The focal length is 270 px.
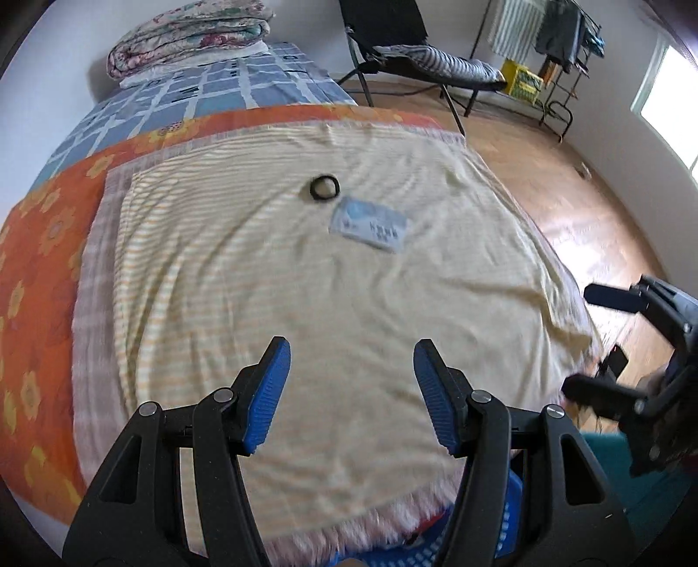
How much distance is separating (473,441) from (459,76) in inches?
44.10

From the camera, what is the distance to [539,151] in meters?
1.455

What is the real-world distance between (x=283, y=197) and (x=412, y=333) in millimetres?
197

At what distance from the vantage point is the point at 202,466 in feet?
0.146

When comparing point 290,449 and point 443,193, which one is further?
point 443,193

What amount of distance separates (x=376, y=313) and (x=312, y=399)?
0.092 meters

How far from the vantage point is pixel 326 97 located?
549 millimetres

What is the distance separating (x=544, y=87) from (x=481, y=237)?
2284mm

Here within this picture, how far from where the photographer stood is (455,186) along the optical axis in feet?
1.208

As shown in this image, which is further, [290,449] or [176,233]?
[176,233]

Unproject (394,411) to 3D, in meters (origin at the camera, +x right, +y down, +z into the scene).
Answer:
(0.035, 0.107, 0.192)

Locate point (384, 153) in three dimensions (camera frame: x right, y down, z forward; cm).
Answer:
(5.1, -18.5, 37.6)

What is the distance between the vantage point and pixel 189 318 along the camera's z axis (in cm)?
19.8

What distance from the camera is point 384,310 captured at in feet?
0.778

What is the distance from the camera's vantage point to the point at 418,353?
112 mm

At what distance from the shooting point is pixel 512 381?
0.220 metres

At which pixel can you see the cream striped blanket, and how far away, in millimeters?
(271, 279), 233 millimeters

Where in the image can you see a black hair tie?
(324, 189)

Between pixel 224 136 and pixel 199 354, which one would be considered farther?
pixel 224 136
